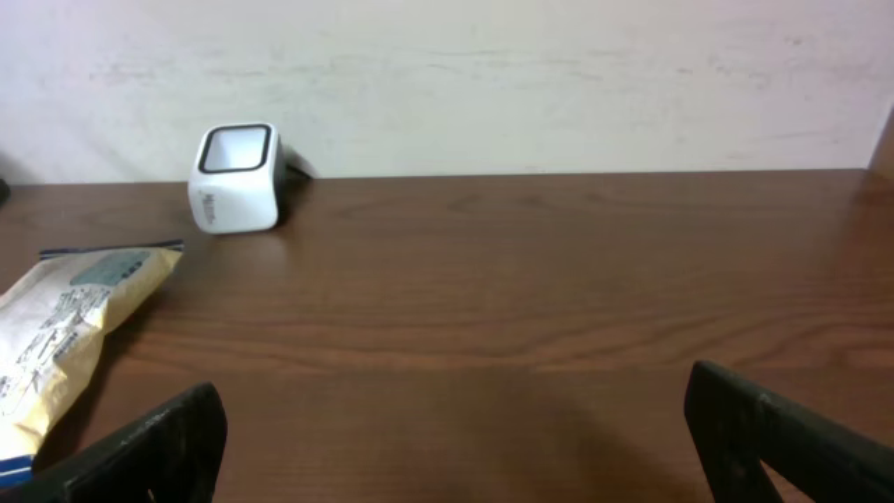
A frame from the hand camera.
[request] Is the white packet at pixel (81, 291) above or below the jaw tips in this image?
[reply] The white packet at pixel (81, 291) appears above the jaw tips in the image.
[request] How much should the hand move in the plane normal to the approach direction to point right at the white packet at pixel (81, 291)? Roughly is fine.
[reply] Shift 11 inches left and 4 inches down.
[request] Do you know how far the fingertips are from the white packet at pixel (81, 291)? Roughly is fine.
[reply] I'd put it at 14 inches.
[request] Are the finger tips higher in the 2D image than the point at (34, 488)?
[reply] Yes.
